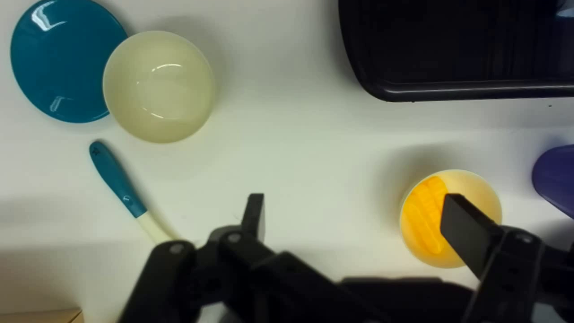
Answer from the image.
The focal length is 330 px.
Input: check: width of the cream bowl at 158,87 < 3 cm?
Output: no
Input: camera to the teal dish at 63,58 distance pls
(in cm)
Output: 26.9 cm
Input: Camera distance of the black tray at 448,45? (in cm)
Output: 27.5 cm
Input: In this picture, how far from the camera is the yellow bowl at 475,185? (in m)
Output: 0.263 m
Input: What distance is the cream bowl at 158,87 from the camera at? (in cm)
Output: 26.6 cm
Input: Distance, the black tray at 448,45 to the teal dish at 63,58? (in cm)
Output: 31.8 cm
